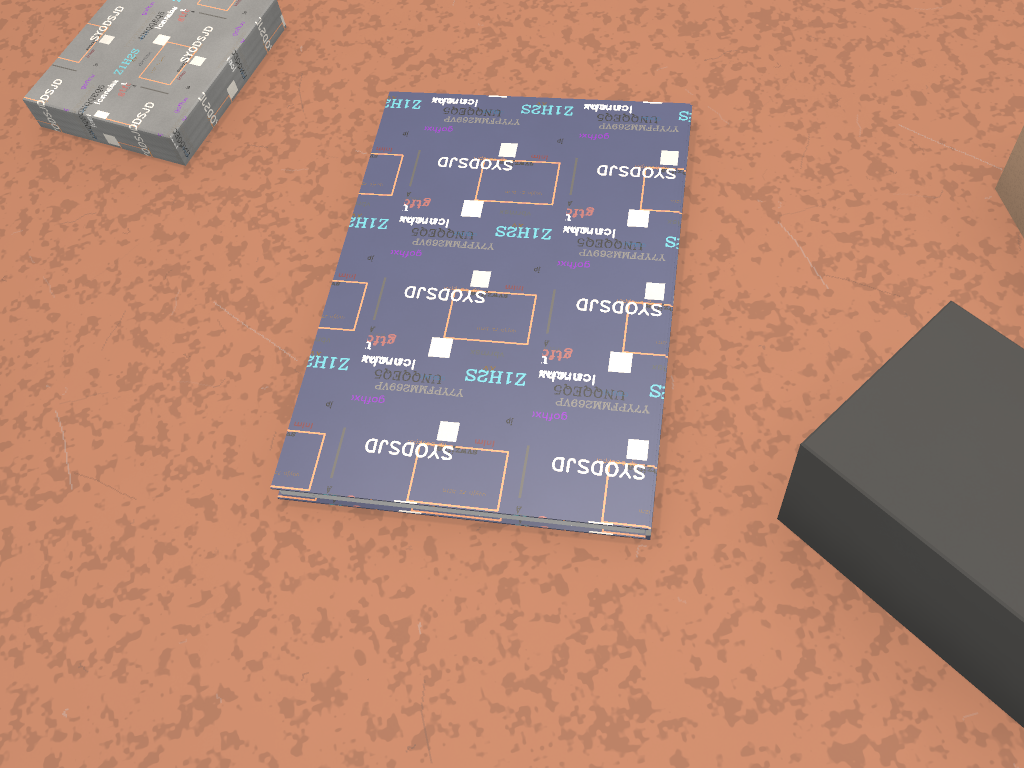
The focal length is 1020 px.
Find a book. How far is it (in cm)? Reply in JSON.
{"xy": [500, 316], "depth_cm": 45.6}
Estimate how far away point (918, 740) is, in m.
0.36
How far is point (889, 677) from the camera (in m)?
0.37
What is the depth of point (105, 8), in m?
0.58
